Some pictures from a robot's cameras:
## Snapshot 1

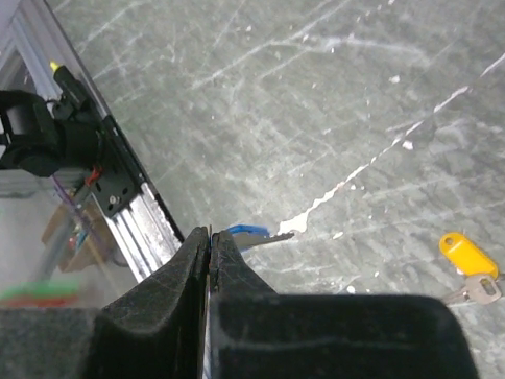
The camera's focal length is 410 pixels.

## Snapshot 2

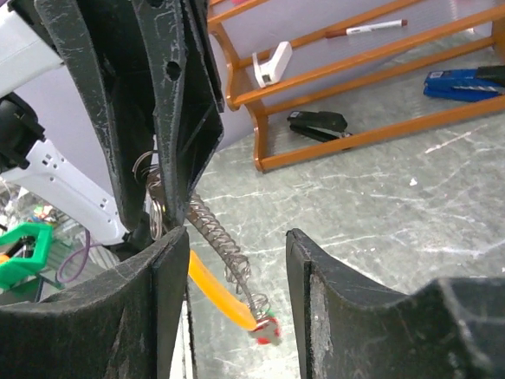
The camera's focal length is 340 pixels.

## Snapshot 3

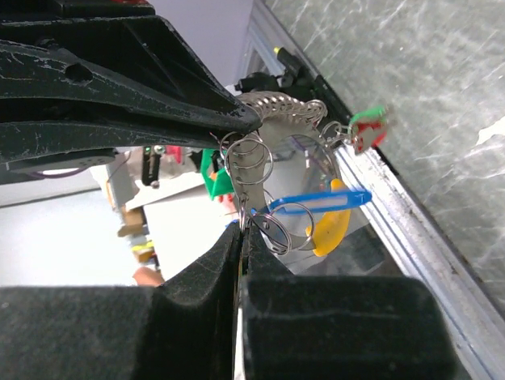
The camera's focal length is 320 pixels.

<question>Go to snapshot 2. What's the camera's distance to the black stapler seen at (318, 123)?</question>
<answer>About 67 centimeters</answer>
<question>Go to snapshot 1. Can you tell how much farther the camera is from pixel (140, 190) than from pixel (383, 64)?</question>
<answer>About 14 centimeters</answer>
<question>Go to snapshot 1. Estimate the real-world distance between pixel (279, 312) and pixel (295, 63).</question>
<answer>About 41 centimeters</answer>
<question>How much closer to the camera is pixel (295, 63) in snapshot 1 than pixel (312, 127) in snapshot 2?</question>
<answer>27 centimeters</answer>
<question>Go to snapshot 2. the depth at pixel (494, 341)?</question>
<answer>About 3 centimeters</answer>
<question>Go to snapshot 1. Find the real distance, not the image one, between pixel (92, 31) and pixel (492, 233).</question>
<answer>About 54 centimeters</answer>
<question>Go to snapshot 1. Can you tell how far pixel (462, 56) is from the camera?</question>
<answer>About 34 centimeters</answer>
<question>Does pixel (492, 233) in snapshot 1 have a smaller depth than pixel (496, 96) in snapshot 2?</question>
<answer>Yes</answer>
